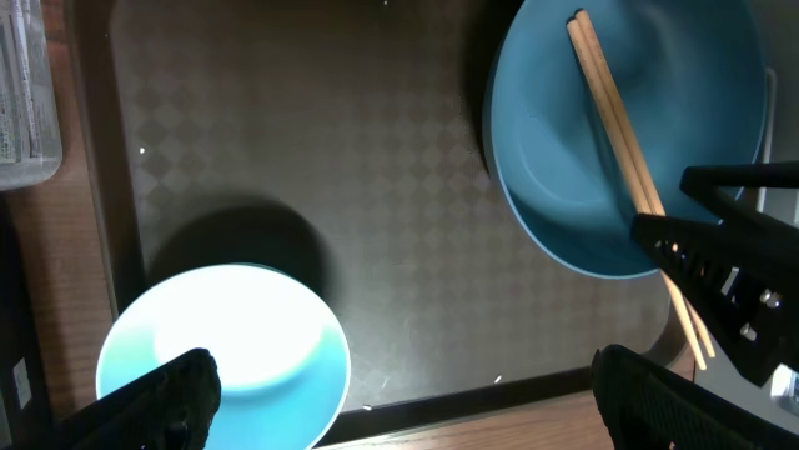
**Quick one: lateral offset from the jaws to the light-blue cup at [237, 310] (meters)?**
0.098 to the left

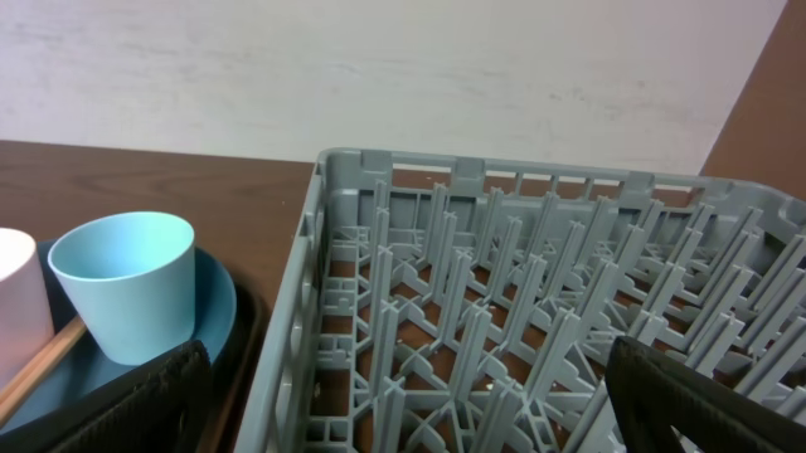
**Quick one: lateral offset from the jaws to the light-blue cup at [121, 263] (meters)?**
0.192 to the left

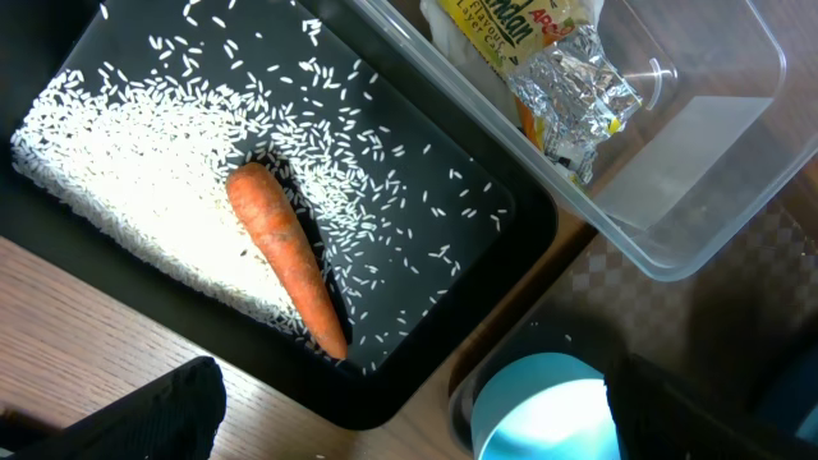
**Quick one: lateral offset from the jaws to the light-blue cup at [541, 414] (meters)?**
0.097 to the right

